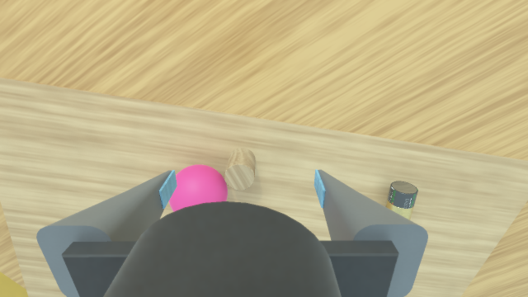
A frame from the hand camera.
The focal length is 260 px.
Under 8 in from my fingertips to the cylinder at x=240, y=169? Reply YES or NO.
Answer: YES
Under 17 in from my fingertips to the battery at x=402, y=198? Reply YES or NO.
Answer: YES
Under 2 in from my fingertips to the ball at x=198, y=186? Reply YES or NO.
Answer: NO
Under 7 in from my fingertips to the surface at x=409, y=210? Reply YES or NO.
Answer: NO
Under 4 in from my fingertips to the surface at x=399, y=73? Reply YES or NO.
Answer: NO
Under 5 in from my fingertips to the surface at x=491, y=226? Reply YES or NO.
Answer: NO
